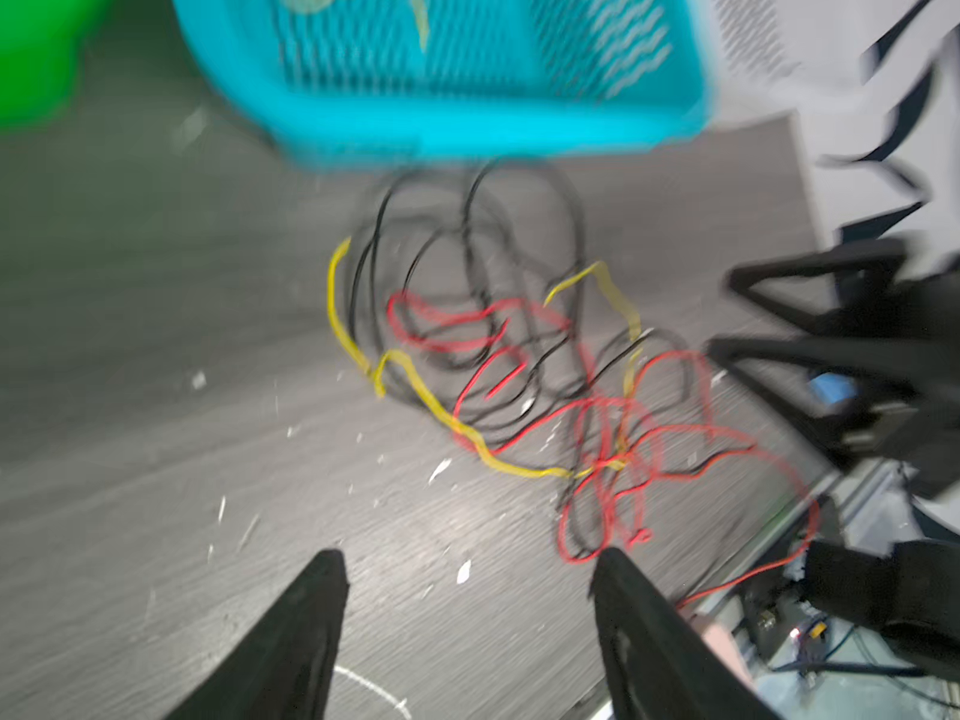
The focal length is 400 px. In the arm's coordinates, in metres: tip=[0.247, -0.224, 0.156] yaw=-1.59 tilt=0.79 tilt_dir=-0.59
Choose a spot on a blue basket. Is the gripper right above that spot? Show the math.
Blue basket: at (380, 81)
Going straight down, the gripper lands at: (338, 490)
Offset right in the image ≈ 0.011 m
Offset up in the image ≈ 0.221 m
Image right, in the arm's axes = (cos(yaw), sin(yaw)) = (cos(-1.59), sin(-1.59)) = (-0.019, -1.000)
Image up, in the arm's axes = (-sin(yaw), cos(yaw)) = (1.000, -0.019)
Move = offset right × image right + offset up × image up = 0.011 × (-0.019, -1.000) + 0.221 × (1.000, -0.019) = (0.221, -0.015) m
Goal = tip + move = (0.247, -0.224) + (0.221, -0.015) = (0.468, -0.239) m
Length of the move = √(0.221² + (-0.015)²) = 0.222 m
Lined up (within 0.02 m)? 0.222 ≥ 0.02, so no
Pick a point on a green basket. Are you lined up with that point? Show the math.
Green basket: at (0, 81)
Going straight down, the gripper lands at: (338, 490)
Offset right in the image ≈ -0.125 m
Offset up in the image ≈ 0.134 m
Image right, in the arm's axes = (cos(yaw), sin(yaw)) = (cos(-1.59), sin(-1.59)) = (-0.019, -1.000)
Image up, in the arm's axes = (-sin(yaw), cos(yaw)) = (1.000, -0.019)
Move = offset right × image right + offset up × image up = -0.125 × (-0.019, -1.000) + 0.134 × (1.000, -0.019) = (0.136, 0.122) m
Goal = tip + move = (0.247, -0.224) + (0.136, 0.122) = (0.383, -0.102) m
Length of the move = √(0.136² + 0.122²) = 0.183 m
Lined up (within 0.02 m)? 0.183 ≥ 0.02, so no
